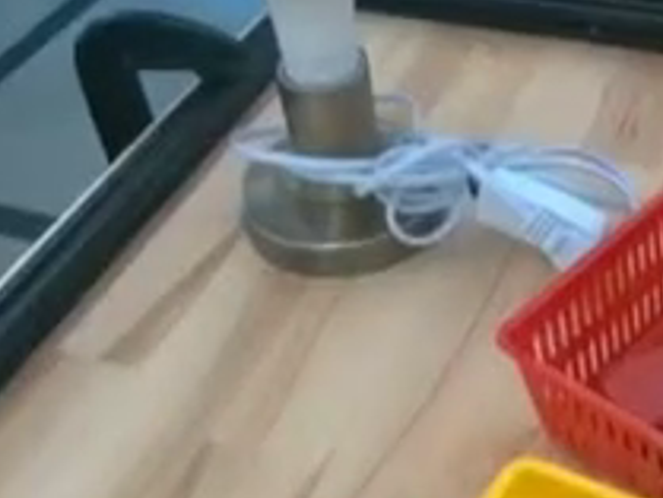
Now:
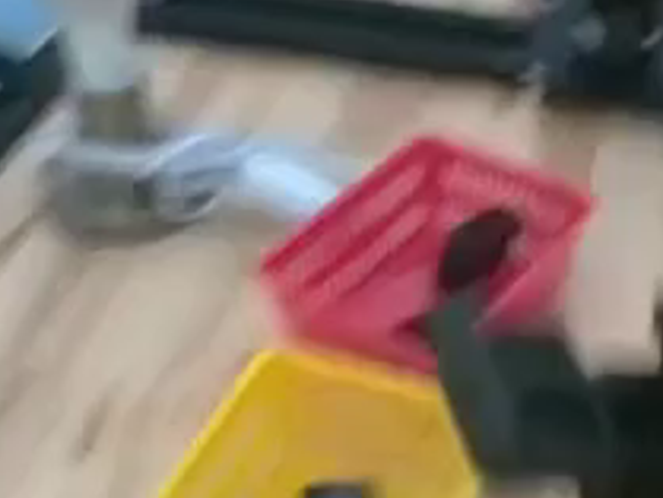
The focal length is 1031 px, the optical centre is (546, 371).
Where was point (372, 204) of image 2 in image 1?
[658, 236]
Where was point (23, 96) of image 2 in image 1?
[233, 83]
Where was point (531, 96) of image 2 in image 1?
out of view
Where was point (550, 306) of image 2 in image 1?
out of view
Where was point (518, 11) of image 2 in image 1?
out of view
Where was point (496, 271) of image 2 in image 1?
out of view
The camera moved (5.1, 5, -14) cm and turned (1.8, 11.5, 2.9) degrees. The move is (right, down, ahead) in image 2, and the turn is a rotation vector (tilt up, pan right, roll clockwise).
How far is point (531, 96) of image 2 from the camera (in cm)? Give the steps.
In image 1: out of view, so can't triangulate
Estimated depth ≈ 72.2 cm
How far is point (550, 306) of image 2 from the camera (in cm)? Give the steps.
In image 1: out of view, so can't triangulate
Estimated depth ≈ 57.0 cm
